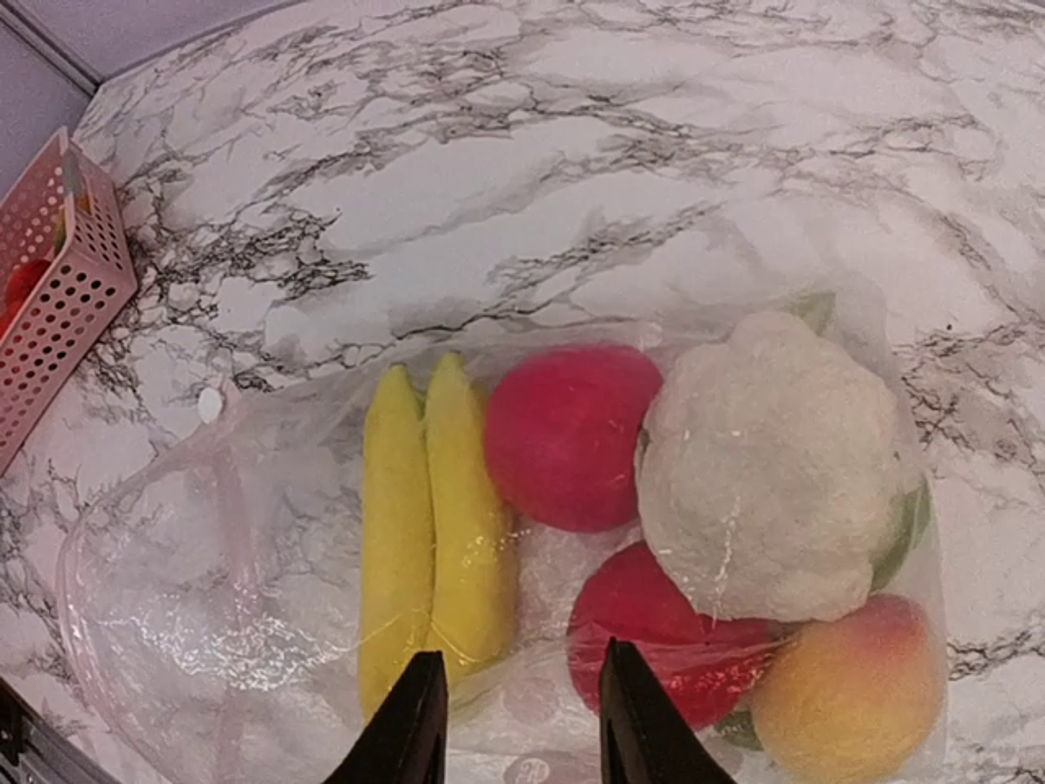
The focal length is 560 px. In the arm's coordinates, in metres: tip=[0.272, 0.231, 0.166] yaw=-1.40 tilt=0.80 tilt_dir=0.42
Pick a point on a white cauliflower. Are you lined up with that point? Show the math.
White cauliflower: pixel (771, 474)
Going straight down, the gripper lands at: (601, 603)
Offset right in the image ≈ 0.062 m
Offset up in the image ≈ 0.043 m
Image right, in the arm's axes = (cos(yaw), sin(yaw)) = (cos(-1.40), sin(-1.40)) = (0.170, -0.985)
Image up, in the arm's axes = (-sin(yaw), cos(yaw)) = (0.985, 0.170)
Move = offset right × image right + offset up × image up = 0.062 × (0.170, -0.985) + 0.043 × (0.985, 0.170) = (0.053, -0.054) m
Target = tip + move = (0.272, 0.231) + (0.053, -0.054) = (0.325, 0.177) m
Distance to move = √(0.053² + (-0.054)²) = 0.076 m
Lined up (within 0.02 m)? 0.076 ≥ 0.02, so no
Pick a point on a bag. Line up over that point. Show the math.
Bag: pixel (774, 579)
Going straight down, the gripper lands at: (601, 603)
Offset right in the image ≈ 0.065 m
Offset up in the image ≈ 0.010 m
Image right, in the arm's axes = (cos(yaw), sin(yaw)) = (cos(-1.40), sin(-1.40)) = (0.170, -0.985)
Image up, in the arm's axes = (-sin(yaw), cos(yaw)) = (0.985, 0.170)
Move = offset right × image right + offset up × image up = 0.065 × (0.170, -0.985) + 0.010 × (0.985, 0.170) = (0.021, -0.062) m
Target = tip + move = (0.272, 0.231) + (0.021, -0.062) = (0.293, 0.169) m
Distance to move = √(0.021² + (-0.062)²) = 0.065 m
Lined up before moving (within 0.02 m)? 0.065 ≥ 0.02, so no
